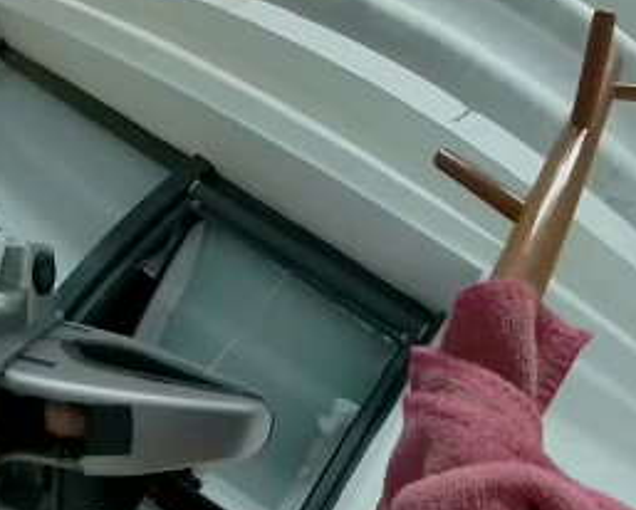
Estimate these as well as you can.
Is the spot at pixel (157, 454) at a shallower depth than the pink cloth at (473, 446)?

no

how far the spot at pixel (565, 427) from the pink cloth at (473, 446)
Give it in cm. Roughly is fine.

84 centimeters

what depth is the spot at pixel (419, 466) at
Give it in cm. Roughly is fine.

9 centimeters

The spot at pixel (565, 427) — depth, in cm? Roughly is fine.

66 centimeters

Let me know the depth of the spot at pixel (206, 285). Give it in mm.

1296 millimeters

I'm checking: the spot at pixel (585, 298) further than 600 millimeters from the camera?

yes

